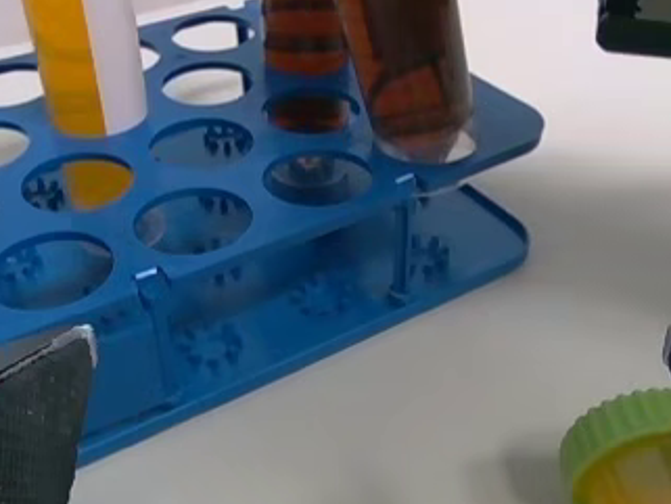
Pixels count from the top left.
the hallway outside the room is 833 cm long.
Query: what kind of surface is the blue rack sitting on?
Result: a plain whitish tabletop
Query: Farther one, the surface at (465, 218) or the surface at (534, 436)? Answer in a sentence.
Result: That would be the surface at (465, 218).
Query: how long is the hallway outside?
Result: 833 cm
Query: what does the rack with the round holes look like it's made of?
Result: blue plastic
Query: Is the surface at (483, 281) nearer to the camera than the maroon tube at (394, 42), or the other way round? Answer in a sentence.
Result: The nearer one is the maroon tube at (394, 42).
Query: Is the surface at (638, 26) less than 10cm from the camera?
Result: No
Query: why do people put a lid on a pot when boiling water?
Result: it traps heat so the water boils faster.
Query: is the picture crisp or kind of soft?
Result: it's a bit soft and blurry, without much fine detail.
